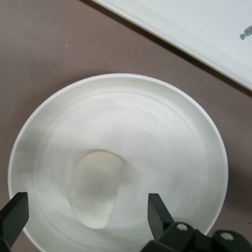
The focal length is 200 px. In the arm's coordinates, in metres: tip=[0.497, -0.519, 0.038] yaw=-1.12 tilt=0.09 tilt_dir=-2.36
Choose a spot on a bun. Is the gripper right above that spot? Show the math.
Bun: at (95, 188)
Where the gripper would land: (88, 191)
Gap right in the image ≈ 0.006 m
Gap up in the image ≈ 0.003 m
Image right, in the arm's axes = (cos(yaw), sin(yaw)) = (cos(-1.12), sin(-1.12)) = (0.436, -0.900)
Image up, in the arm's axes = (-sin(yaw), cos(yaw)) = (0.900, 0.436)
Move = gap right × image right + gap up × image up = 0.006 × (0.436, -0.900) + 0.003 × (0.900, 0.436) = (0.005, -0.004) m
Goal = tip + move = (0.497, -0.519) + (0.005, -0.004) = (0.502, -0.523) m
Distance to move = √(0.005² + (-0.004)²) = 0.006 m
Lined up (within 0.02 m)? 0.006 < 0.02, so yes
